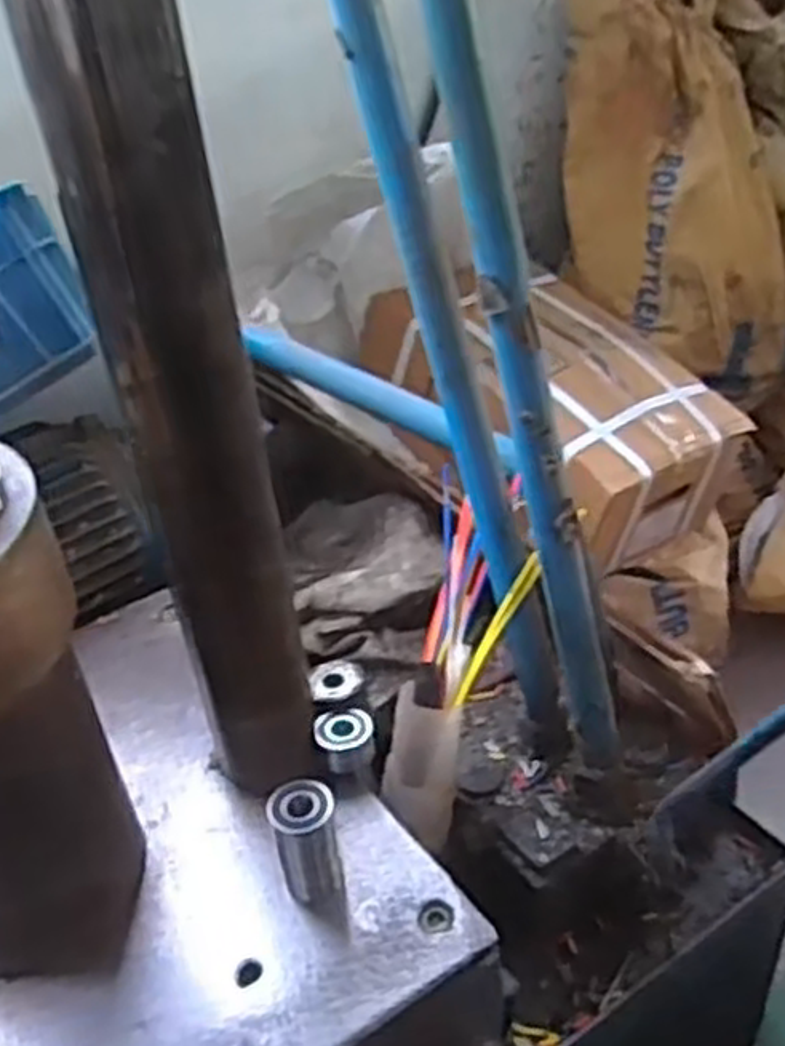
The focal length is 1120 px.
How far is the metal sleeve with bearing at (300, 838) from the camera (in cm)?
60.4
